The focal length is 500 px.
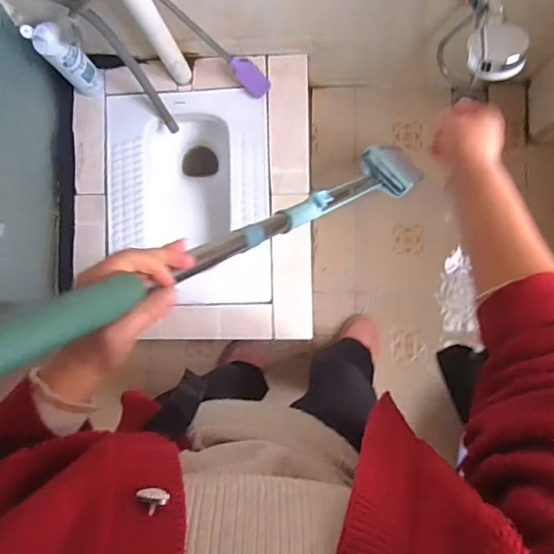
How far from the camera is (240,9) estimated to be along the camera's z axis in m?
1.079

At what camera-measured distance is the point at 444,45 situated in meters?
1.140

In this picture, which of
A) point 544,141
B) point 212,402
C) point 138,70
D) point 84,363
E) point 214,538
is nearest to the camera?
point 214,538

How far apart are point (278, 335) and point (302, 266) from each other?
0.184 m

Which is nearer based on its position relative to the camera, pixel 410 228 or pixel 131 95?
pixel 131 95

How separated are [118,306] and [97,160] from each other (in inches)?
41.76

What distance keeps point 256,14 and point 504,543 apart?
1.130 meters

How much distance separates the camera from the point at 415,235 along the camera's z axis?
56.29 inches

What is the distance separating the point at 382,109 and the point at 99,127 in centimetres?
77.1

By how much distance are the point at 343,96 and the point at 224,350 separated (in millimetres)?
814

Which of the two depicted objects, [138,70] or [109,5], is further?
[138,70]

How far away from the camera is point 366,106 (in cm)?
138.3

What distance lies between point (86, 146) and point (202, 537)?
124.7 centimetres

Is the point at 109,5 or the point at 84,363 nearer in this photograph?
the point at 84,363

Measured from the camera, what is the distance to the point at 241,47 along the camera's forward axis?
3.989ft

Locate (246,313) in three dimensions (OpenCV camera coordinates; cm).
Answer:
(-7.8, 9.3, 125.3)

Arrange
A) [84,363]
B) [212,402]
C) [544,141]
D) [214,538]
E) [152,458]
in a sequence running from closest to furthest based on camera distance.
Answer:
[214,538]
[152,458]
[84,363]
[212,402]
[544,141]

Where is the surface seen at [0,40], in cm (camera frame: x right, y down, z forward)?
(-58.8, -50.2, 104.4)

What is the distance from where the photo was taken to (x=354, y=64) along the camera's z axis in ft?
4.217

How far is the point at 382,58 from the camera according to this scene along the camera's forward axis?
125.6 cm

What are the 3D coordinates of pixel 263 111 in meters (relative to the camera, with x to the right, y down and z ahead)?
(-0.036, -0.418, 1.253)

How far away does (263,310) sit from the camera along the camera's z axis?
1.254m

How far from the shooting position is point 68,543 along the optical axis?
0.232 metres
